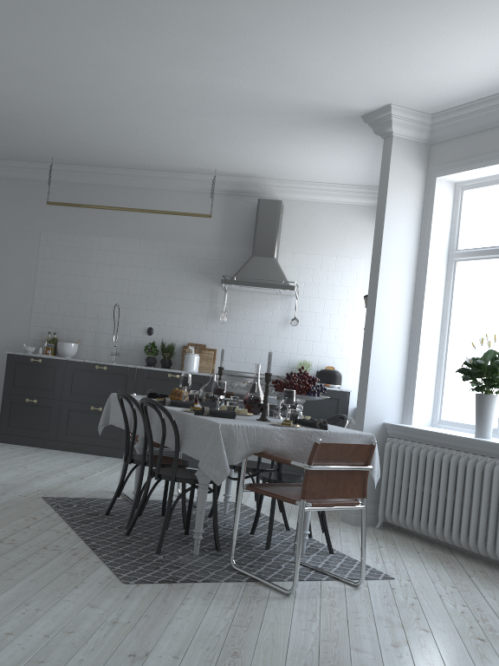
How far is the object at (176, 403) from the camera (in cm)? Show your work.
Edge pixels: (156, 399), (193, 405)
Real span ≈ 25.8 cm
Span in the image = √((193 − 156)² + (405 − 399)²) = 37 px
Focal length ≈ 770 px
Distance from the camera = focal length × real span / span in the image = 770 × 25.8 / 37 = 536.9 cm
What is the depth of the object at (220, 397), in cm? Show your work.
Edge pixels: (220, 380), (218, 410)
Real span ≈ 19.0 cm
Span in the image = √((220 − 218)² + (410 − 380)²) = 30 px
Distance from the camera = focal length × real span / span in the image = 770 × 19.0 / 30 = 487.7 cm
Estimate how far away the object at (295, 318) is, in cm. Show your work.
Edge pixels: (296, 297), (296, 326)
Real span ≈ 32.7 cm
Span in the image = 326 − 297 = 29 px
Distance from the camera = focal length × real span / span in the image = 770 × 32.7 / 29 = 868.2 cm
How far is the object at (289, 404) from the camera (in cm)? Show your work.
Edge pixels: (289, 388), (291, 424)
Real span ≈ 21.4 cm
Span in the image = √((291 − 289)² + (424 − 388)²) = 36 px
Distance from the camera = focal length × real span / span in the image = 770 × 21.4 / 36 = 457.7 cm
